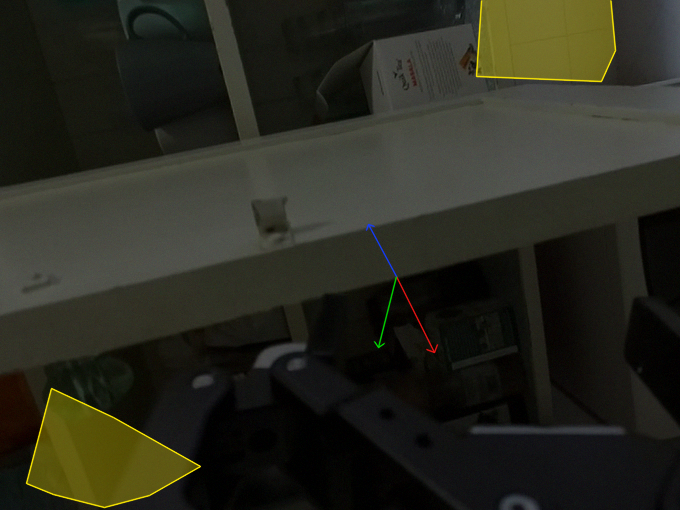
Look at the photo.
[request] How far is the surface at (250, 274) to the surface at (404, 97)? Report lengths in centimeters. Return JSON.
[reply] {"result_cm": 48}
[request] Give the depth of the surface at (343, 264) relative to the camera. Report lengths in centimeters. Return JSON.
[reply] {"result_cm": 18}
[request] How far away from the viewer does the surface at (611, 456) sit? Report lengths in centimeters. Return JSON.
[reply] {"result_cm": 9}
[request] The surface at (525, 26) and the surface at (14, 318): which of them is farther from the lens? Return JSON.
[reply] {"result": "surface at (525, 26)"}
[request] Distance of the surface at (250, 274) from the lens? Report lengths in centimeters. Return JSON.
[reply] {"result_cm": 18}
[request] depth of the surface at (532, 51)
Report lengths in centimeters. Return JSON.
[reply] {"result_cm": 89}
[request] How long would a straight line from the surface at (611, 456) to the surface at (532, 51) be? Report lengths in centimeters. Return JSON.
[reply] {"result_cm": 94}
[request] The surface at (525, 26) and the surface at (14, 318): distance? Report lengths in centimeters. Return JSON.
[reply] {"result_cm": 92}
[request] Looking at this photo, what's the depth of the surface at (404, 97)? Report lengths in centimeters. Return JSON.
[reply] {"result_cm": 61}
